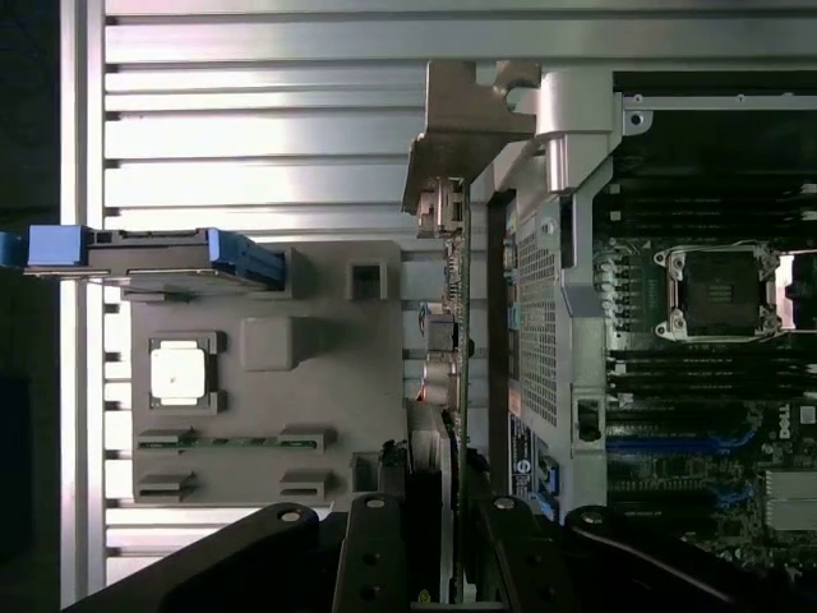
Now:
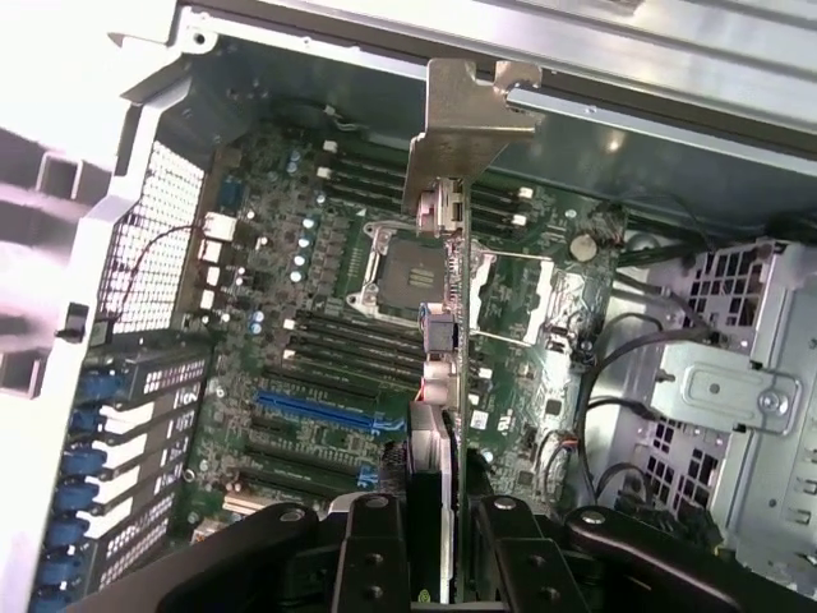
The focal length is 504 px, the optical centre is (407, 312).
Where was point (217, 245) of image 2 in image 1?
hidden
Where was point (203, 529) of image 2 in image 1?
hidden
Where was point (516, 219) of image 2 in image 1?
[808, 215]
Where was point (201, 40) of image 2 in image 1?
[636, 120]
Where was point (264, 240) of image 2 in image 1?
hidden
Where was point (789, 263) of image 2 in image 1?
out of view
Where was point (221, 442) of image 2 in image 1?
hidden
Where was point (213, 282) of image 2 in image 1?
hidden
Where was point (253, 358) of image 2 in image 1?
hidden
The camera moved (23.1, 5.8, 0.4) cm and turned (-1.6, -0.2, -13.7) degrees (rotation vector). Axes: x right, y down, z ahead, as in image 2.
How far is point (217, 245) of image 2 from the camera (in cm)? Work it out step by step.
In image 1: hidden, so can't triangulate
Depth: about 35.5 cm
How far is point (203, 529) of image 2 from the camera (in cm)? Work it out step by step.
In image 1: hidden, so can't triangulate
Depth: about 36.9 cm
